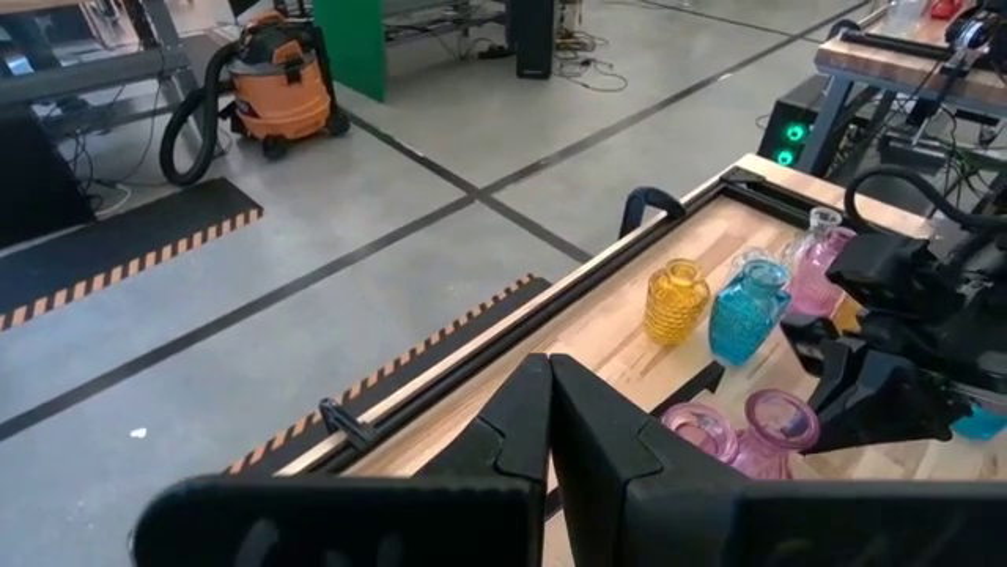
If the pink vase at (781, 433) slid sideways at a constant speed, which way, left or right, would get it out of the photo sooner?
Right.
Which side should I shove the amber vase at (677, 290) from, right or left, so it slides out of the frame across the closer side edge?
Left.
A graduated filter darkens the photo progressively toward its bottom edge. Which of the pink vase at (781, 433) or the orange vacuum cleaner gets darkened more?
The pink vase.
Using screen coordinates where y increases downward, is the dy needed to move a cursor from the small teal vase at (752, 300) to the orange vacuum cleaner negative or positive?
Negative.
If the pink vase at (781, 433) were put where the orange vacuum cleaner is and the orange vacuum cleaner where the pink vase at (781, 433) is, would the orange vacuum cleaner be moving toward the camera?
Yes.
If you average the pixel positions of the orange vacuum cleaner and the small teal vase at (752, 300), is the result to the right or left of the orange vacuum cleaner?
Right.
